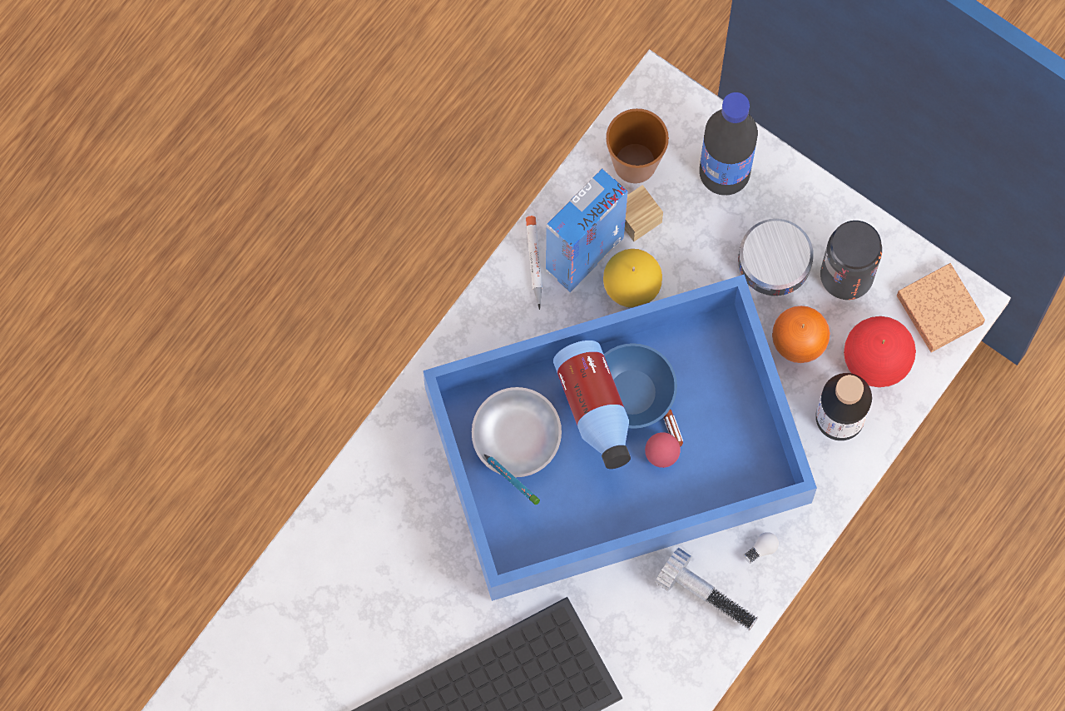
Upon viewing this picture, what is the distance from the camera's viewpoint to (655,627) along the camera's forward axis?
402.8cm

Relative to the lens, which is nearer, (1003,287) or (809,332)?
(809,332)

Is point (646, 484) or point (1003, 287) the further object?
point (1003, 287)

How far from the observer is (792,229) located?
4115mm

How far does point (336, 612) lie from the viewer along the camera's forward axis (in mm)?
4032

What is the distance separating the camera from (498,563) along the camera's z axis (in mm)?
4044

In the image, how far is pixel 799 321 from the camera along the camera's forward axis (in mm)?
4060

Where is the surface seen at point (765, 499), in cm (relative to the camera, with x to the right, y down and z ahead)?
(26.0, 16.0, 399.0)

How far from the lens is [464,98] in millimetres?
5155

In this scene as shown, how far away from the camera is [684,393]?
4096 millimetres

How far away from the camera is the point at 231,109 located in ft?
16.898

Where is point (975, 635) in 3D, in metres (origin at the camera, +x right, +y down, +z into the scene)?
(0.612, 0.387, 4.950)

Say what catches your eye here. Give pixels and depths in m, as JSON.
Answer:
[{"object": "cup", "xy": [636, 144], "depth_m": 4.174}, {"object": "can", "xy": [775, 257], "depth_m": 4.106}]

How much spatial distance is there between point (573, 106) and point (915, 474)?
72.1cm

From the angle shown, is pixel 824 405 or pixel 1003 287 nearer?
pixel 824 405

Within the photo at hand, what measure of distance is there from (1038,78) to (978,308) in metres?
0.274

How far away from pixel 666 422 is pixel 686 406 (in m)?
0.033

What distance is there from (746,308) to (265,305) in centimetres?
119.8
